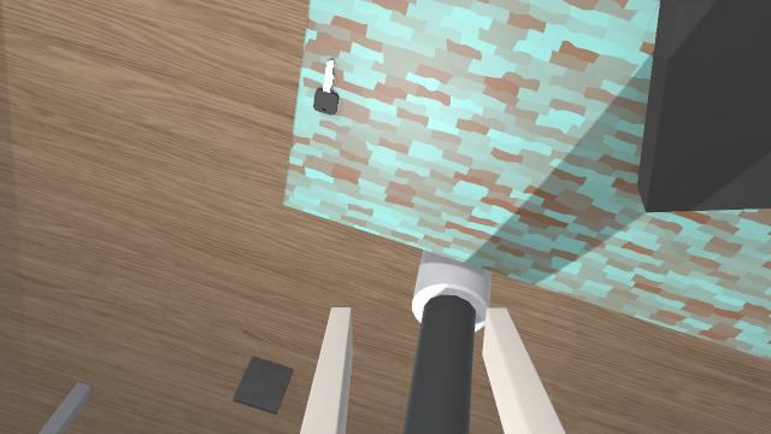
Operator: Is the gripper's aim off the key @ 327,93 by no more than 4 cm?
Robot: no
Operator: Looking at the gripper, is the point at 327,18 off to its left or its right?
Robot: left
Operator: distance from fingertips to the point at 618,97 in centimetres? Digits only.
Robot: 33.5
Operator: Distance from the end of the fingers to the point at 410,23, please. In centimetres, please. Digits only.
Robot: 31.1
